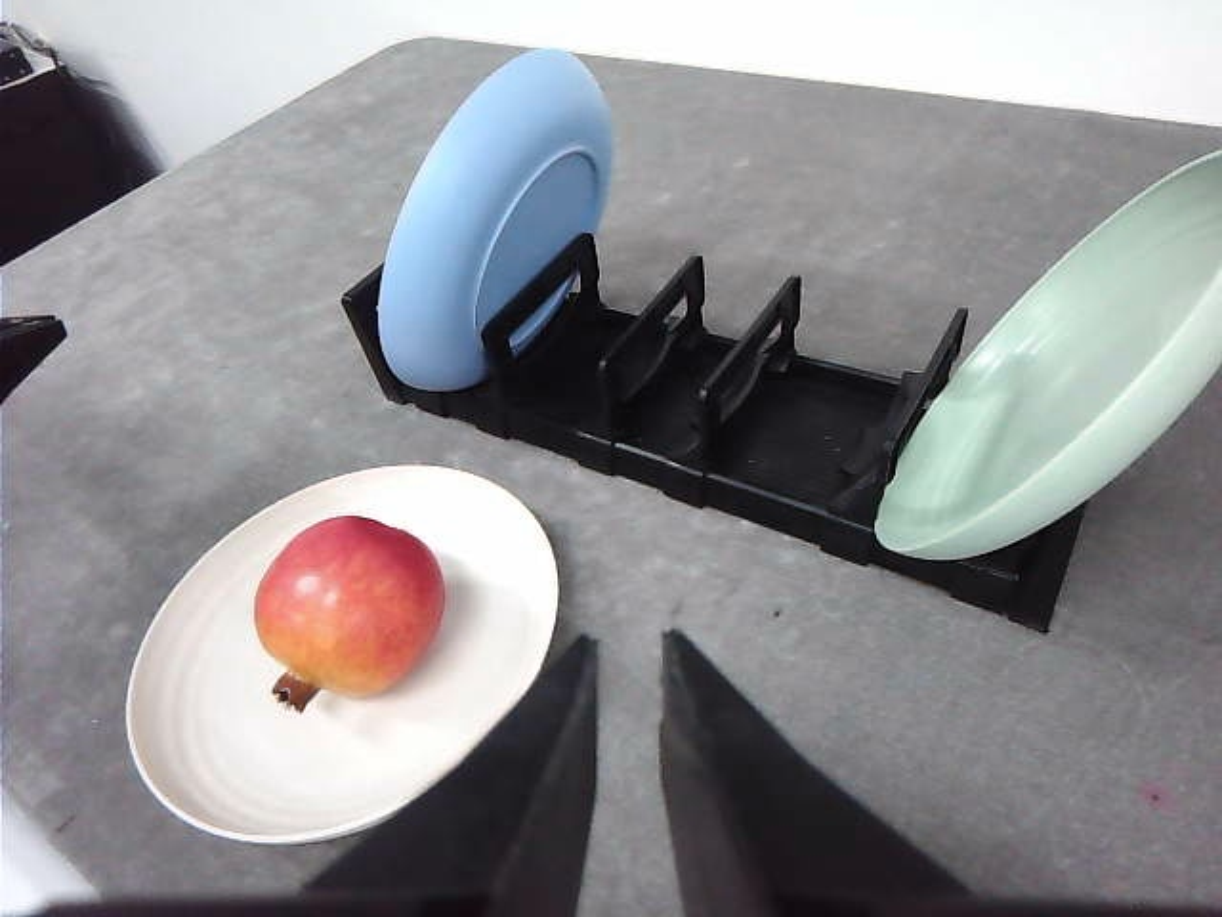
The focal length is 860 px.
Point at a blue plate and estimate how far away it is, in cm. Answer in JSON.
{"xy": [510, 182], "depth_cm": 42.0}
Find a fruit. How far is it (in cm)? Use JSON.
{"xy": [350, 600], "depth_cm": 36.5}
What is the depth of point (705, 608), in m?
0.414
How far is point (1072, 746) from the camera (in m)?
0.343
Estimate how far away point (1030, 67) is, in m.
0.693
